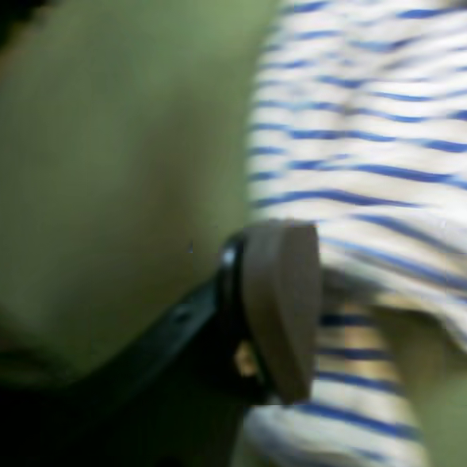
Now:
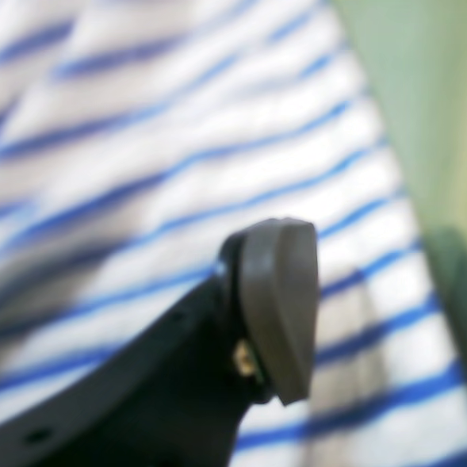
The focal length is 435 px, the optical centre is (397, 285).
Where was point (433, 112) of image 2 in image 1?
out of view
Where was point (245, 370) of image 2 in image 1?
on the gripper
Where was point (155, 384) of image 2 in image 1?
on the gripper
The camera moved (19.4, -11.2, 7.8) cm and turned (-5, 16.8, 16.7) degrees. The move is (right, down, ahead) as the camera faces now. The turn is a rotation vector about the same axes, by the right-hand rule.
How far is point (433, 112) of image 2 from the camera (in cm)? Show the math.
Match in image 1: out of view, so can't triangulate
Depth by eye ≈ 13.8 cm
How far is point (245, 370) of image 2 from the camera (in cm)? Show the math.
Match in image 1: it moves with the camera, so can't triangulate
Depth by eye ≈ 8.8 cm
